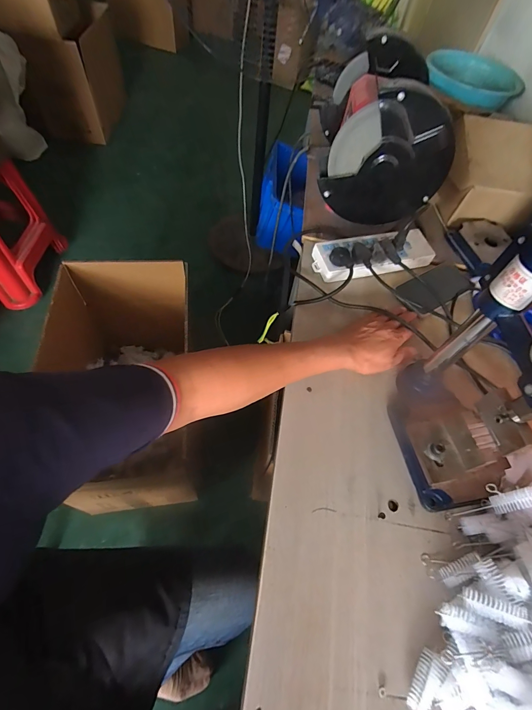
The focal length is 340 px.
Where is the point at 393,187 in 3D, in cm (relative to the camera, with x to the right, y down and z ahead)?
(24.3, -31.8, 63.9)

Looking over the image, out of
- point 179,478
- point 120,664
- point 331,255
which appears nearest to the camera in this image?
point 120,664

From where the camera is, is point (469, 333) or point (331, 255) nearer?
point (469, 333)

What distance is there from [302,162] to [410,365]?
97.7cm

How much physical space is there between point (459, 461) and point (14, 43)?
7.993 ft

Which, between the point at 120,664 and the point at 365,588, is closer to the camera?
the point at 365,588

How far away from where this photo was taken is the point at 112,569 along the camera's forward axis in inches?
19.17

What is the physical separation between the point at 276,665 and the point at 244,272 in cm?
146.7

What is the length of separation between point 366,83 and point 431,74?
634 millimetres

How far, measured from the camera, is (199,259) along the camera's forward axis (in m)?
1.827

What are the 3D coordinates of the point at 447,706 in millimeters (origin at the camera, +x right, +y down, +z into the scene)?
(170, 328, 309)

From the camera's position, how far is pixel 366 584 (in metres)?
0.369

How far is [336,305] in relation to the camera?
1.945 feet

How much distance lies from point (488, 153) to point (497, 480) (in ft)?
2.286

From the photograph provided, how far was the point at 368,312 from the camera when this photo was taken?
1.875 feet

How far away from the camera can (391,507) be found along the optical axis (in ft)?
1.398

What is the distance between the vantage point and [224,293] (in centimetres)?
151.6

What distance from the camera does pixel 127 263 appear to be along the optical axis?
90.1 cm

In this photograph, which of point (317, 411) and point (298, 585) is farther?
point (317, 411)

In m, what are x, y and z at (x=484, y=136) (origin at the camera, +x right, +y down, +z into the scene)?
(0.477, -0.477, 0.734)

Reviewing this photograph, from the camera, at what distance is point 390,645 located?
0.344 meters

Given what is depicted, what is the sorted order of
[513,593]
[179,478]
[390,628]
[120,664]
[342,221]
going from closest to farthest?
[513,593] < [390,628] < [120,664] < [342,221] < [179,478]

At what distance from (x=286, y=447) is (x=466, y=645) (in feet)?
0.849
